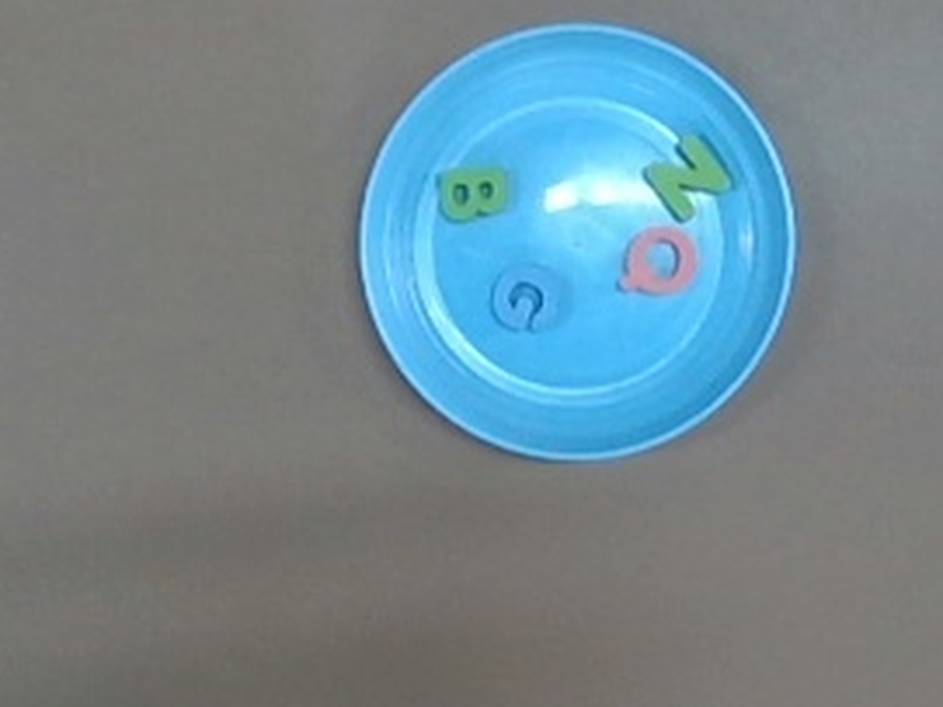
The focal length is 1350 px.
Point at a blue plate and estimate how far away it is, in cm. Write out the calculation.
Pixel: (579, 238)
Endpoints: (363, 242), (795, 242)
Size in the image = 795 - 363 = 432 px
Actual size ≈ 19.7 cm
Depth = focal length × actual size / size in the image = 1350 × 19.7 / 432 = 61.6 cm
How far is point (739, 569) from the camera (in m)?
0.644
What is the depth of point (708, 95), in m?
0.615
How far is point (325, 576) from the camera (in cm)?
65.5
